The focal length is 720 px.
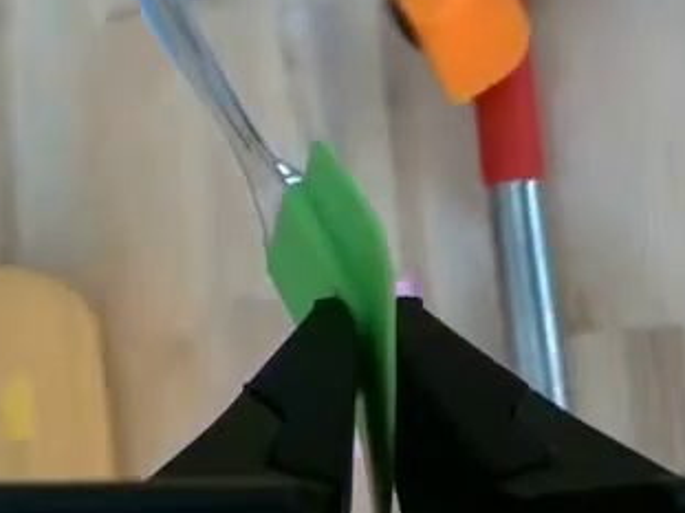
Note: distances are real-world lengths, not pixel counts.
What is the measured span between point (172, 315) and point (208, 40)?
0.112 m

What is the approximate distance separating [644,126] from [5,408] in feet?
0.744

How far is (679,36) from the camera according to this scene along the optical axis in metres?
0.222

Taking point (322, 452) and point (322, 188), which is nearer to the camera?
point (322, 452)

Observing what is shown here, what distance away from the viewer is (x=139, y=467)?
29.6cm

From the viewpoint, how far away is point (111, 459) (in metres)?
0.292

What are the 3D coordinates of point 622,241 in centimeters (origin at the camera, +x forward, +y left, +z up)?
(22.9, -8.8, 0.5)

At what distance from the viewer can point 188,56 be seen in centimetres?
28.1

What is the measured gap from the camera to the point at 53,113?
1.023ft

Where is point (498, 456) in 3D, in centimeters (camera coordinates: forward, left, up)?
(6.4, -1.3, -1.7)

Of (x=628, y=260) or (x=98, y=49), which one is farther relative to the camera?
(x=98, y=49)

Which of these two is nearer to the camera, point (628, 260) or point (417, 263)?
point (628, 260)

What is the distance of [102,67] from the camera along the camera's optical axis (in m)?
0.302

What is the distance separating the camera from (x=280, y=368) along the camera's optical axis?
0.081 m

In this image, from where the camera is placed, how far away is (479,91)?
0.675 ft

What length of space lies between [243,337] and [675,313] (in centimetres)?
15.0

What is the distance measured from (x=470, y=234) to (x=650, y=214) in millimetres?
57

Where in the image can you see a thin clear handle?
(197, 53)
